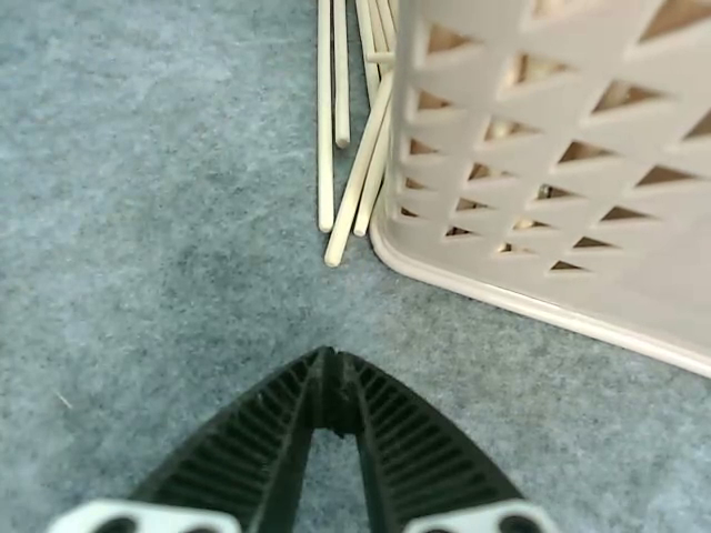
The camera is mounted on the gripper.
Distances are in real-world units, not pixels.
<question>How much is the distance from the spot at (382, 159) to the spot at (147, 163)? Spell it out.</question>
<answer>nine centimetres</answer>
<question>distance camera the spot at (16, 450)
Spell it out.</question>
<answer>fifteen centimetres</answer>
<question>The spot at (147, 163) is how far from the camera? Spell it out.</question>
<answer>nineteen centimetres</answer>
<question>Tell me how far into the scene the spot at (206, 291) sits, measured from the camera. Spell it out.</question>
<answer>seventeen centimetres</answer>
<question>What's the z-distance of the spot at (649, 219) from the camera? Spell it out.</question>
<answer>eleven centimetres</answer>
